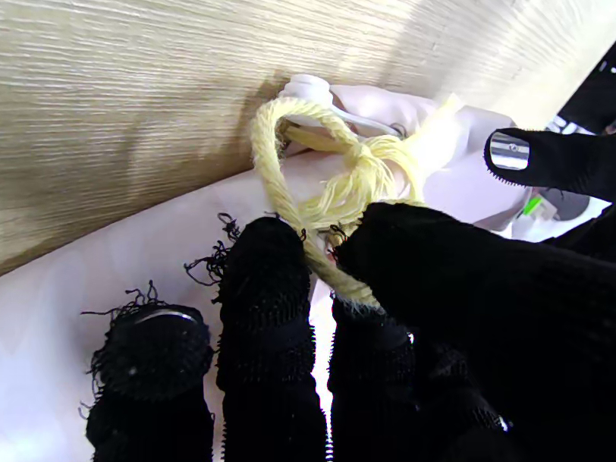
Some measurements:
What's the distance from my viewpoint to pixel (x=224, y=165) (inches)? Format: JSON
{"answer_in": 6.0}
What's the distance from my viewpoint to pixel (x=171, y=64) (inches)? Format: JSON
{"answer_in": 4.3}
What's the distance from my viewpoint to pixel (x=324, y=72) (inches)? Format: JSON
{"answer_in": 6.0}
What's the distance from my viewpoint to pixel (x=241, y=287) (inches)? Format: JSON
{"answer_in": 3.7}
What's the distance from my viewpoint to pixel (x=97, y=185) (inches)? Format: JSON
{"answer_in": 4.8}
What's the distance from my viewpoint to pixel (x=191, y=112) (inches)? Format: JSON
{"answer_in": 4.9}
